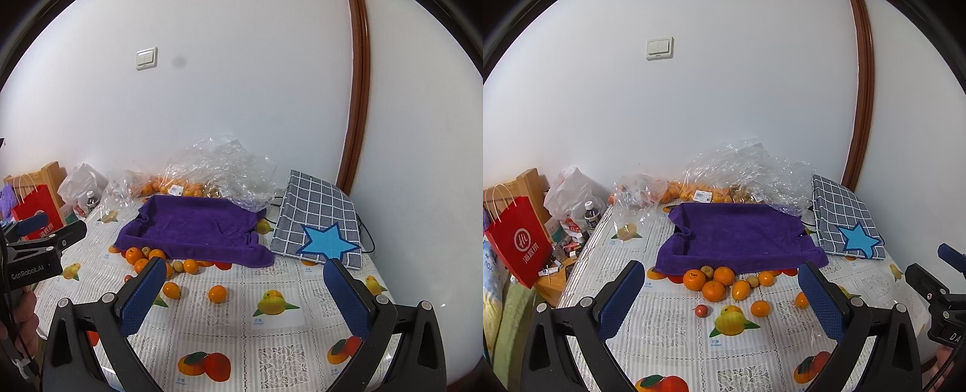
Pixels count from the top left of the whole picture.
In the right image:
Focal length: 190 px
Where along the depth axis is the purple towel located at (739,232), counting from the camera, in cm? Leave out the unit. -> 48.3
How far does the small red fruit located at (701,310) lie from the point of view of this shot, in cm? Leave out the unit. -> 28.3
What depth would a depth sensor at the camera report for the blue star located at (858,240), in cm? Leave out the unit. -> 43.2
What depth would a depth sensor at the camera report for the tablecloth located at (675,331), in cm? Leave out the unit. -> 25.3
